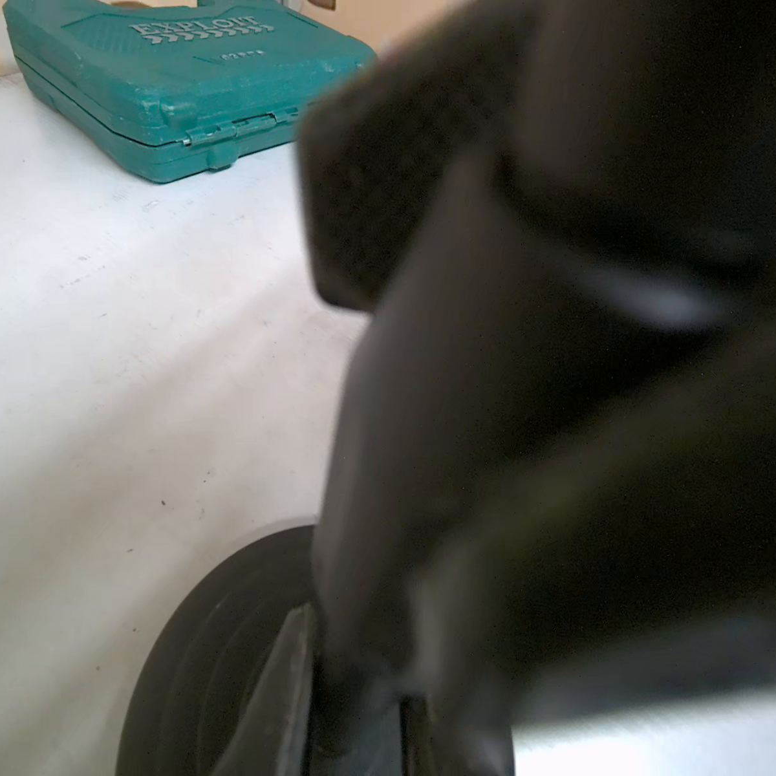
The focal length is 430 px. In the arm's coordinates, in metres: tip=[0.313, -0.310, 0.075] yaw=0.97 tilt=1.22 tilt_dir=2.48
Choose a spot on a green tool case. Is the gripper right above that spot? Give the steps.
Green tool case: at (185, 87)
Where the gripper would land: (329, 692)
Error right in the image ≈ -0.111 m
Error up in the image ≈ 0.293 m
Image right, in the arm's axes = (cos(yaw), sin(yaw)) = (cos(0.97), sin(0.97)) = (0.565, 0.825)
Image up, in the arm's axes = (-sin(yaw), cos(yaw)) = (-0.825, 0.565)
Move = error right × image right + error up × image up = -0.111 × (0.565, 0.825) + 0.293 × (-0.825, 0.565) = (-0.304, 0.074) m
Target = tip + move = (0.313, -0.310) + (-0.304, 0.074) = (0.009, -0.236) m
Distance to move = √((-0.304)² + 0.074²) = 0.313 m
Lined up (within 0.02 m)? 0.313 ≥ 0.02, so no
